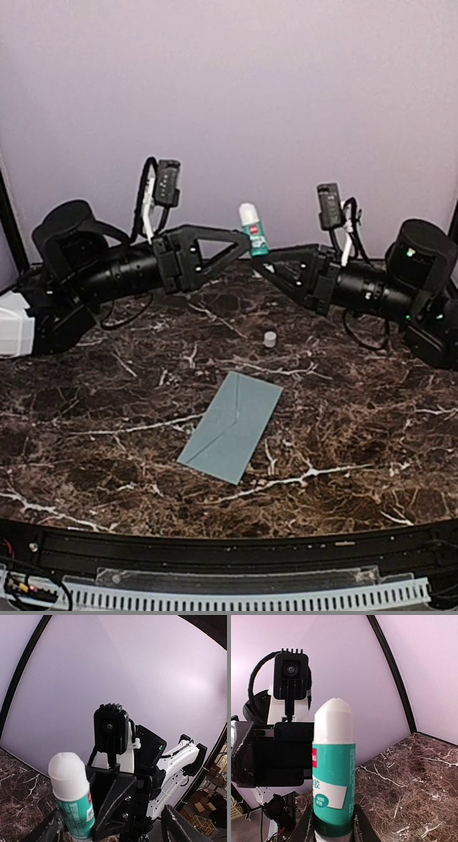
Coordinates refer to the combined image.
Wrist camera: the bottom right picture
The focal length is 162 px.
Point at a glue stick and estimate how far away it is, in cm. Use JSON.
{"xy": [333, 771], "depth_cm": 8.0}
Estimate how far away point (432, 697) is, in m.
0.600
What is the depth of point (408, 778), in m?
0.526
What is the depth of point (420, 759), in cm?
58.2
